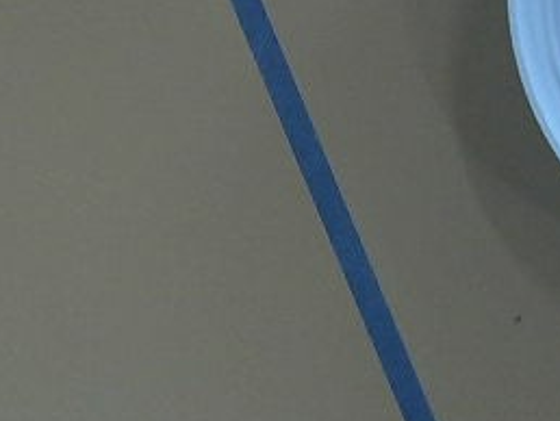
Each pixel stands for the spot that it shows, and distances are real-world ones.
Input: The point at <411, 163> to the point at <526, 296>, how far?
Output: 2.3 inches
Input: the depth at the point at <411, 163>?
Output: 13.6 inches
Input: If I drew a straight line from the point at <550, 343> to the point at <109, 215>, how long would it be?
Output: 6.1 inches
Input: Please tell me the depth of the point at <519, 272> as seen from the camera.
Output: 13.8 inches
